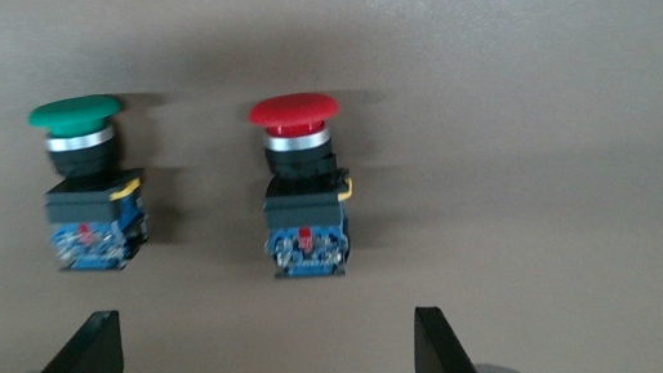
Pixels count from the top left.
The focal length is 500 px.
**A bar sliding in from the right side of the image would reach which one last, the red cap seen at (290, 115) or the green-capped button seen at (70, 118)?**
the green-capped button

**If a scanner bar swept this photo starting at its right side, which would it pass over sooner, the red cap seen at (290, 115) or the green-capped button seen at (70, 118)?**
the red cap

